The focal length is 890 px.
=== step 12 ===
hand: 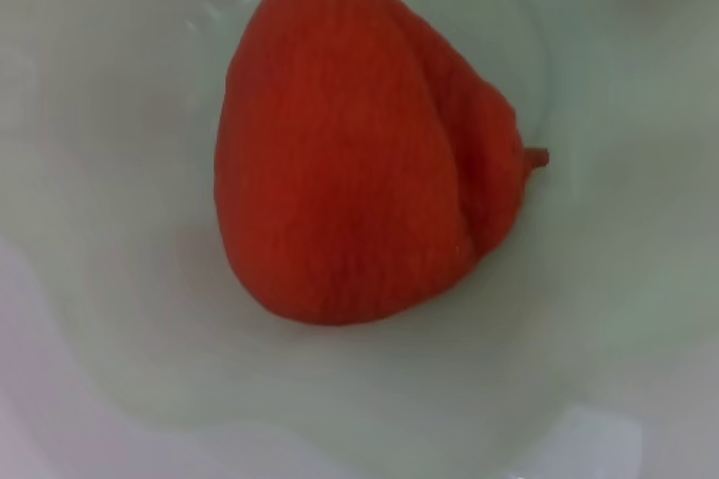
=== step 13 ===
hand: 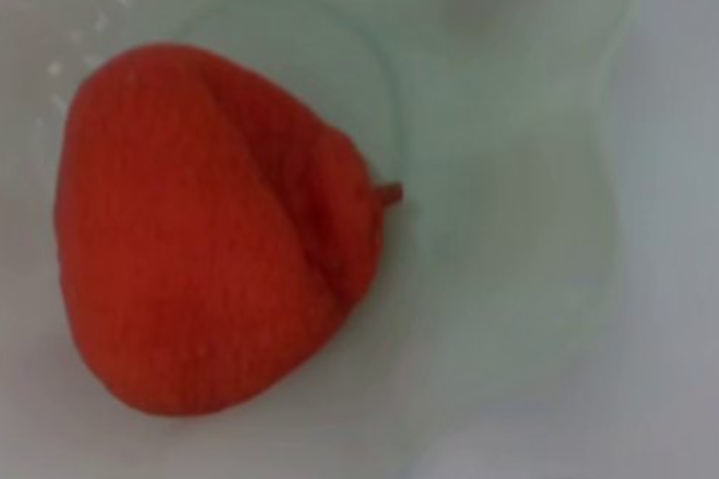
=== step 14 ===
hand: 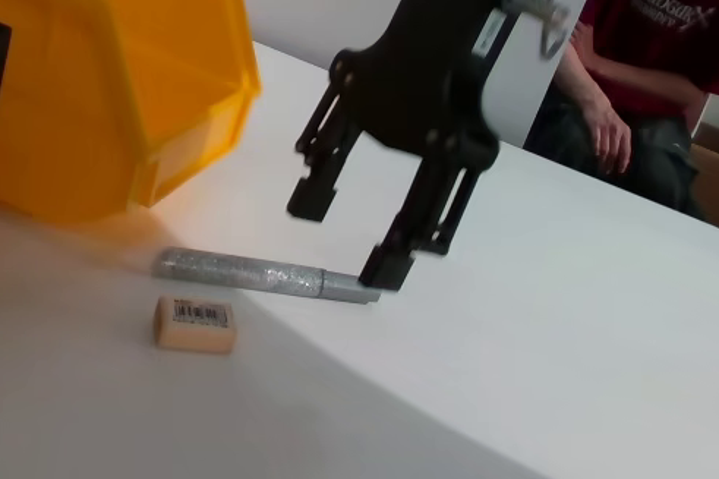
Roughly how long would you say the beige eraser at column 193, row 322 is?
Roughly 34 millimetres.
